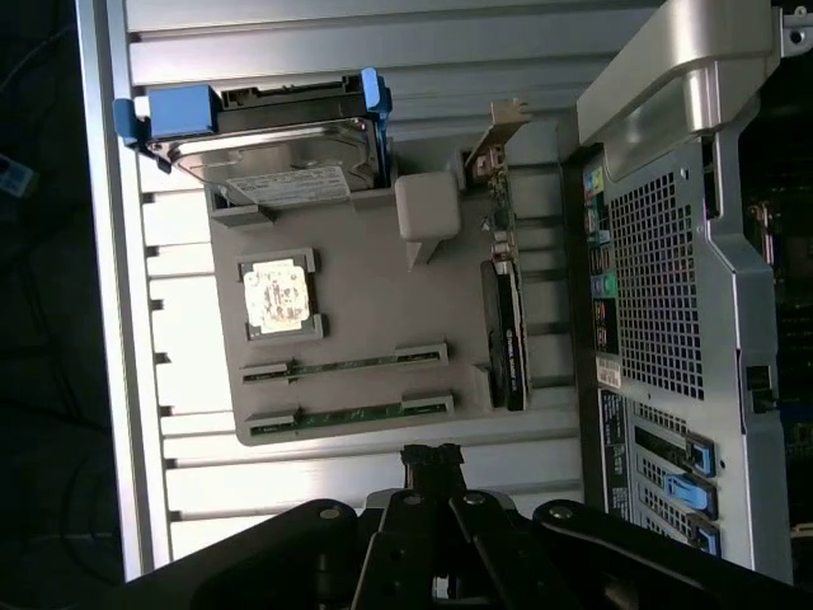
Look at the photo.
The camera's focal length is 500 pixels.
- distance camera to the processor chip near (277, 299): 13.8 in
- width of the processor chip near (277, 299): 1.7 in
